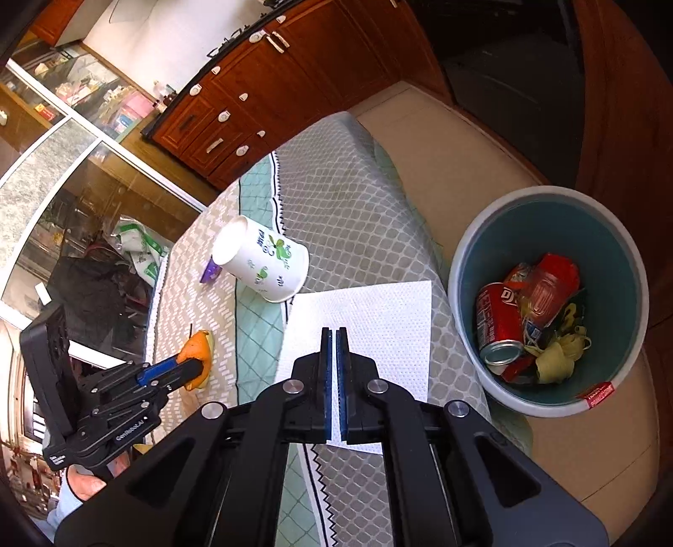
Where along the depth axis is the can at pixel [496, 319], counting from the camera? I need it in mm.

253 mm

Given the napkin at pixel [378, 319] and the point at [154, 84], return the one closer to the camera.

the napkin at pixel [378, 319]

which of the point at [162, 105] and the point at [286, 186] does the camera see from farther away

the point at [162, 105]

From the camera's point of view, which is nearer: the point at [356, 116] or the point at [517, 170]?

the point at [517, 170]

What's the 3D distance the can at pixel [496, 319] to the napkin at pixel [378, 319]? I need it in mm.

162 mm

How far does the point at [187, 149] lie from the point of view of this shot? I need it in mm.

1157 mm

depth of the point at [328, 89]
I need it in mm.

1082 mm

